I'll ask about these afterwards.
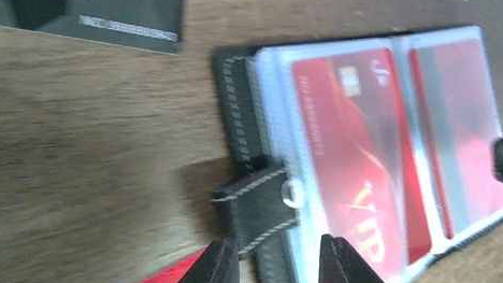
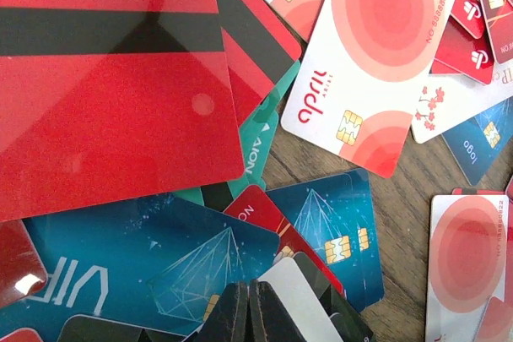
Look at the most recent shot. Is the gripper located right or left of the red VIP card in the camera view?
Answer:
right
